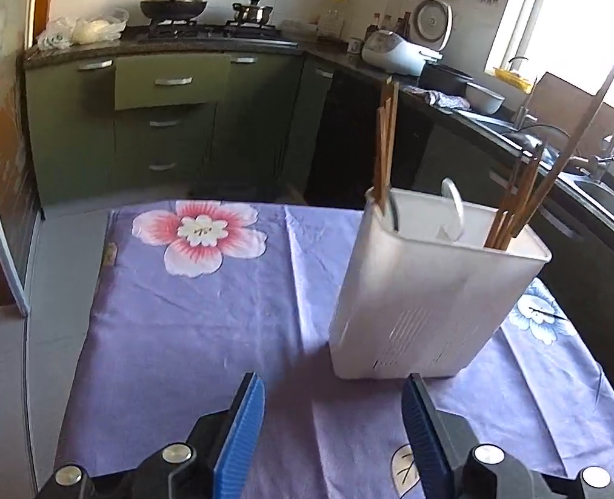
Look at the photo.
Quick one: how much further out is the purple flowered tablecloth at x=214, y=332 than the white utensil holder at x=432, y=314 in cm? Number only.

6.6

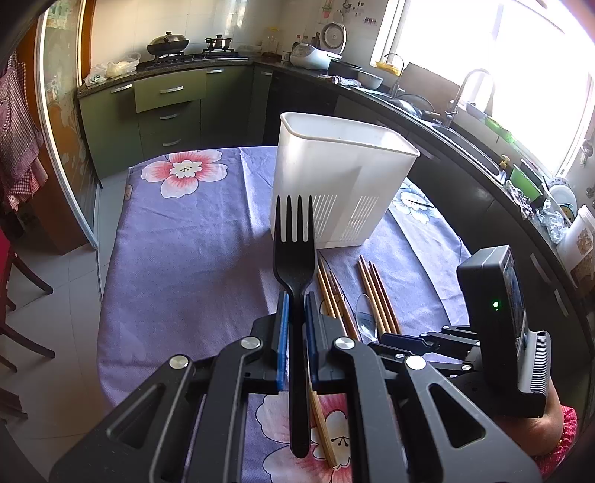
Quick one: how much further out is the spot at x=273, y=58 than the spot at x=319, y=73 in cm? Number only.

40.8

